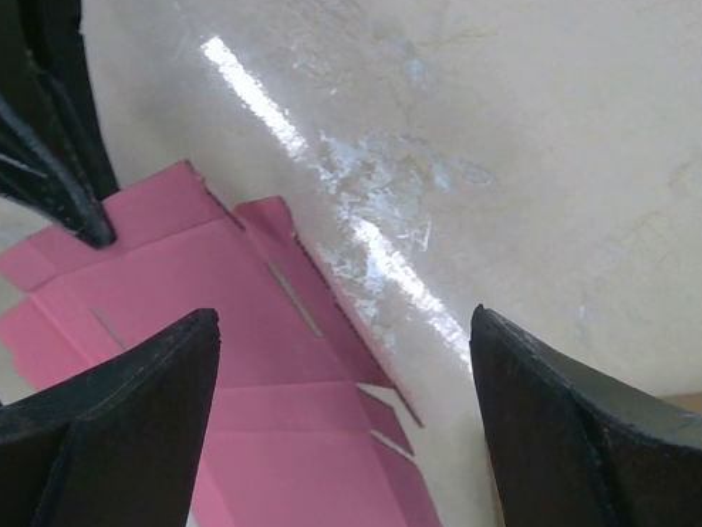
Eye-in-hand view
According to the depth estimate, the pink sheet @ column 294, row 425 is 22.5 centimetres from the camera.
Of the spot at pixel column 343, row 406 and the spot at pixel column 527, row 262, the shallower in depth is the spot at pixel column 343, row 406.
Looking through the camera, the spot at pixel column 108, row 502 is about 8.2 centimetres away.
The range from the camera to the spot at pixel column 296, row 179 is 36.5 centimetres.
